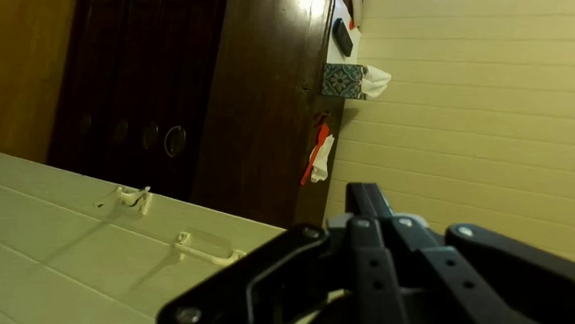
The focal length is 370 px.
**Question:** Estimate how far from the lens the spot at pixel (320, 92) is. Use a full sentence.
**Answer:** In camera coordinates, the spot at pixel (320, 92) has a depth of 1.24 m.

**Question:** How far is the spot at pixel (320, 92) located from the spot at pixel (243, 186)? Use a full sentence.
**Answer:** The distance of the spot at pixel (320, 92) from the spot at pixel (243, 186) is about 0.41 m.

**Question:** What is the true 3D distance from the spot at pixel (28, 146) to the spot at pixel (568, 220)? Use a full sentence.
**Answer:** The direct distance between the spot at pixel (28, 146) and the spot at pixel (568, 220) works out to 2.02 m.

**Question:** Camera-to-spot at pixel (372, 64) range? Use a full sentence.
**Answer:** The spot at pixel (372, 64) has a depth from the camera of 1.44 m.

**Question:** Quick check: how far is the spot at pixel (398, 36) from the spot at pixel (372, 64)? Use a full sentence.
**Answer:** The Euclidean distance from the spot at pixel (398, 36) to the spot at pixel (372, 64) measures 0.14 m.

